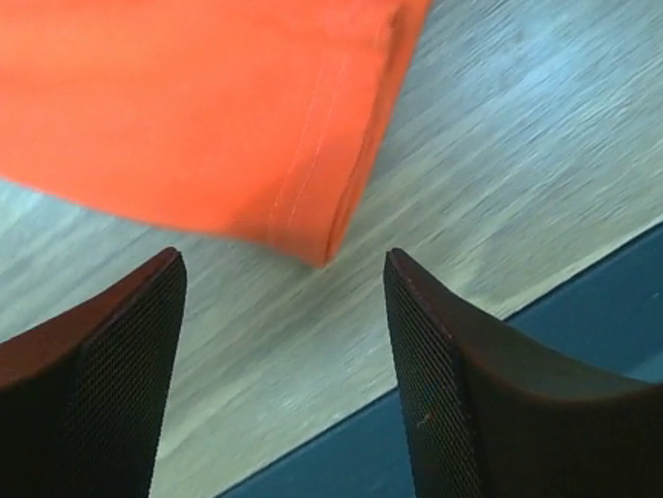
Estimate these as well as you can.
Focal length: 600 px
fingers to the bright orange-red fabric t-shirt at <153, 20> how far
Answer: 0.080 m
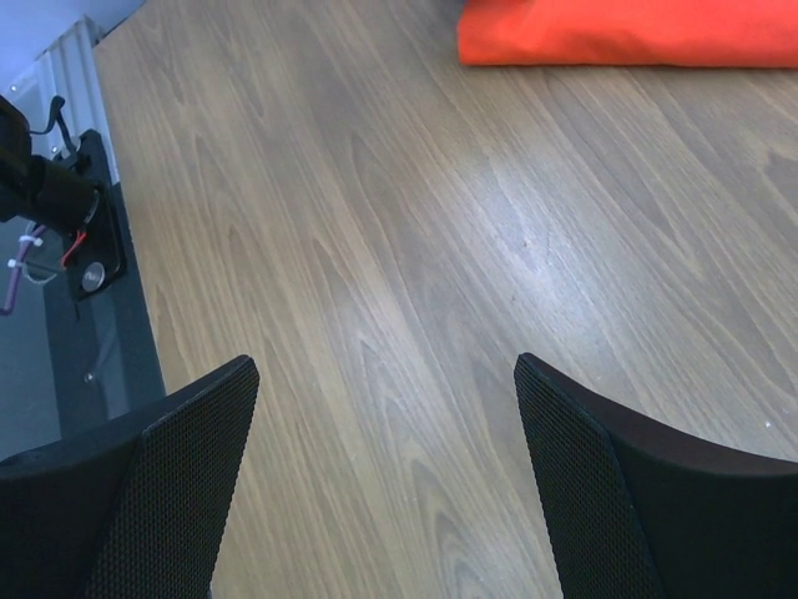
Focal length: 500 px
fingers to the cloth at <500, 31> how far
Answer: 0.301 m
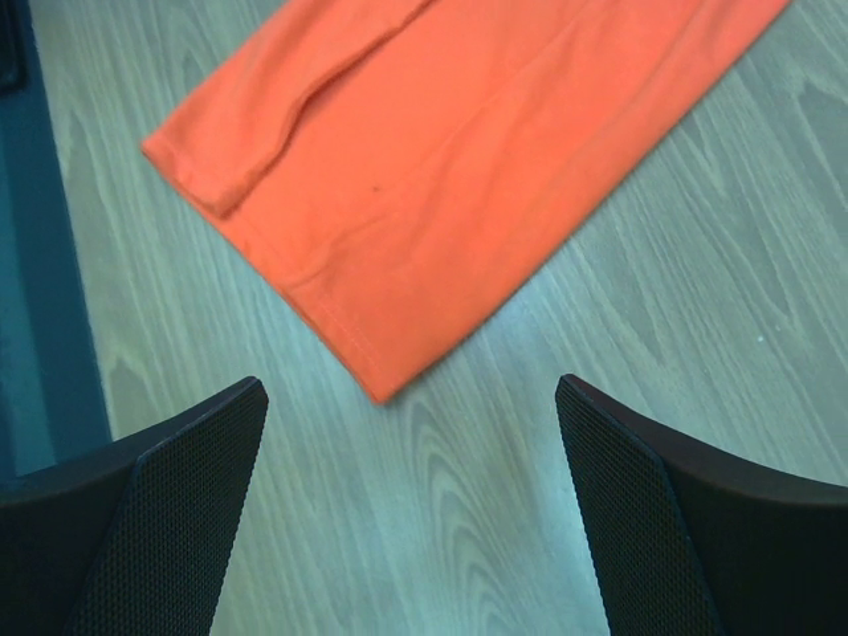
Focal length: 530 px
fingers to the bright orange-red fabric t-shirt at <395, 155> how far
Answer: 0.219 m
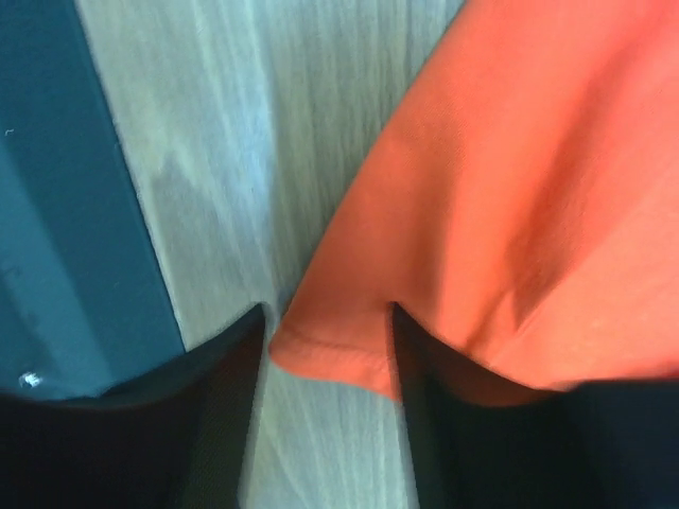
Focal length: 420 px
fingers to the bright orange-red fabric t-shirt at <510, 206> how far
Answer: 0.071 m
